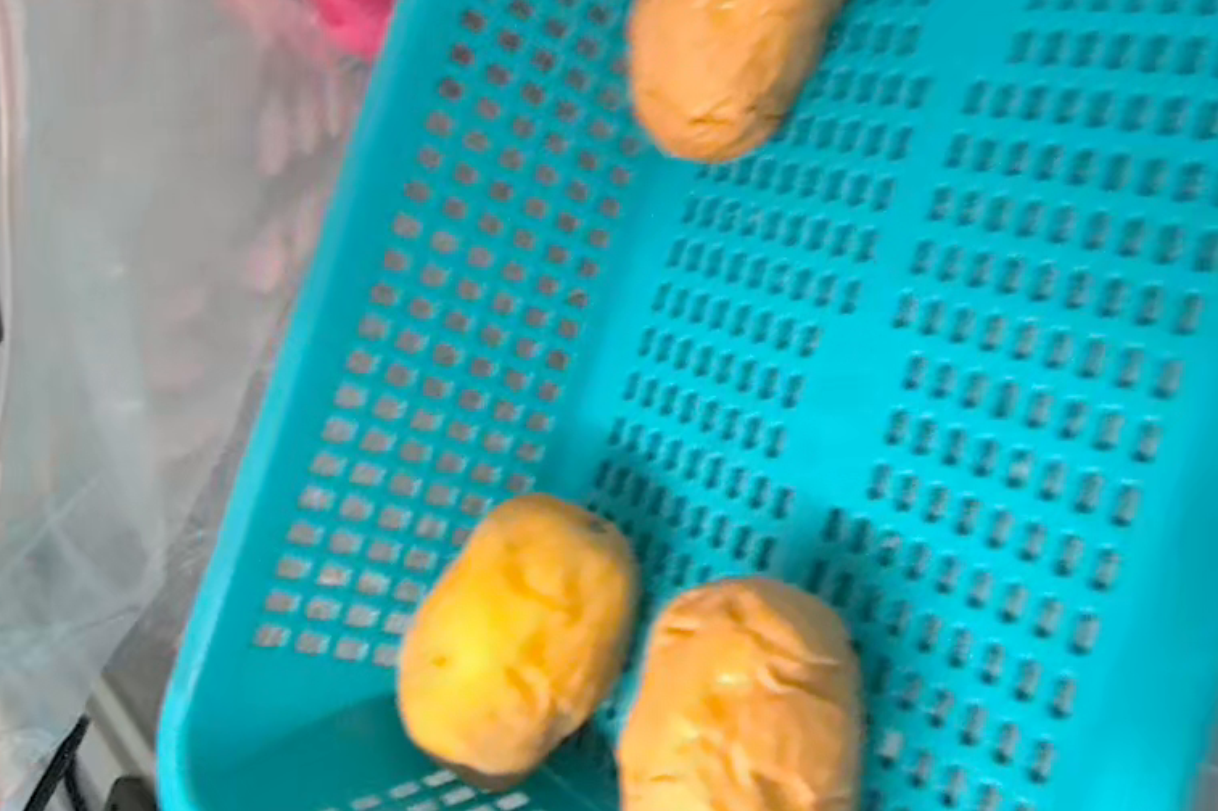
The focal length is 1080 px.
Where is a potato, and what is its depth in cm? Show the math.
Pixel: (737, 749)
Endpoints: (618, 762), (858, 786)
Apparent size = √((858 − 618)² + (786 − 762)²) = 241 px
Actual size ≈ 6.0 cm
Depth = focal length × actual size ÷ apparent size = 1080 × 6.0 ÷ 241 = 26.9 cm
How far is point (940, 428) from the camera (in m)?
0.29
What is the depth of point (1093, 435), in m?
0.27
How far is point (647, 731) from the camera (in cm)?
27.7
